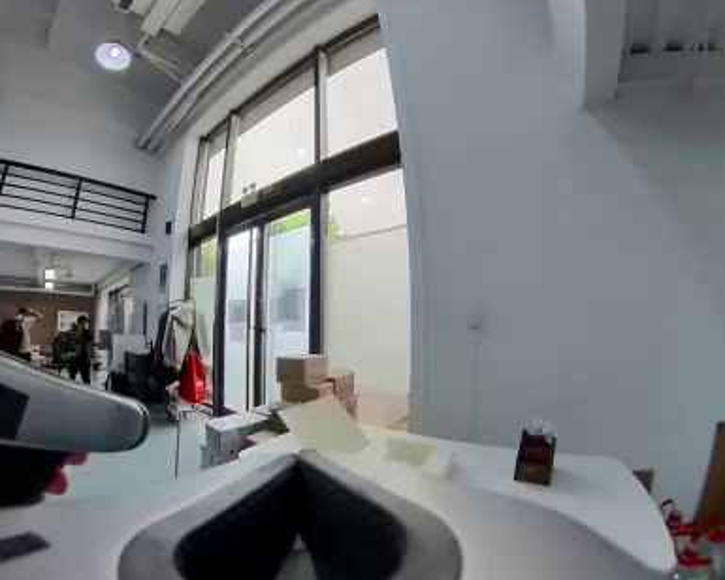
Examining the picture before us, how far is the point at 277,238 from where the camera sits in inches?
113.92

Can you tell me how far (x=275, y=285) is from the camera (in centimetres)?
281.4

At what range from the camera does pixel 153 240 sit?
418.2 cm

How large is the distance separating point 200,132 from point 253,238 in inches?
114.05

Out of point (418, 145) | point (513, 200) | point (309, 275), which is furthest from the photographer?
point (309, 275)

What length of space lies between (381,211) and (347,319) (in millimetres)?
921

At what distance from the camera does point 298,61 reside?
3136 millimetres

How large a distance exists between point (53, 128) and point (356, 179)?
17.329 feet

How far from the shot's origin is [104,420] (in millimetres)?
81

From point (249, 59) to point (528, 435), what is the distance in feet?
15.35

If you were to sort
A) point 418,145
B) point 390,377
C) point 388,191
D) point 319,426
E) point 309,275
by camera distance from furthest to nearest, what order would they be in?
point 309,275 > point 388,191 > point 390,377 > point 418,145 > point 319,426

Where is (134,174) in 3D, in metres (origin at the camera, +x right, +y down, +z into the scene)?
(-4.122, -2.303, 4.073)

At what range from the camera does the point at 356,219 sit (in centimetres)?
245.0

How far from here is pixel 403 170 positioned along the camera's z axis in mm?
1872

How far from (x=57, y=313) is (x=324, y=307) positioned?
6.06 m

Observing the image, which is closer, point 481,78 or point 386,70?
point 481,78

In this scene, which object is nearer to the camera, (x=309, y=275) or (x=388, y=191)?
(x=388, y=191)

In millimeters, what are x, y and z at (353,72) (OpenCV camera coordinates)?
(3, -2357, 2740)

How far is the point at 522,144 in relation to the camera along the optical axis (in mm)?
1508

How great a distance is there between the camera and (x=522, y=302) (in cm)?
144.3

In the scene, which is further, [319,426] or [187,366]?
[187,366]

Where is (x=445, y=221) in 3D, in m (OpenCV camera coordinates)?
(0.495, -0.404, 1.702)

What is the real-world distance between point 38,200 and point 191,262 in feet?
9.33
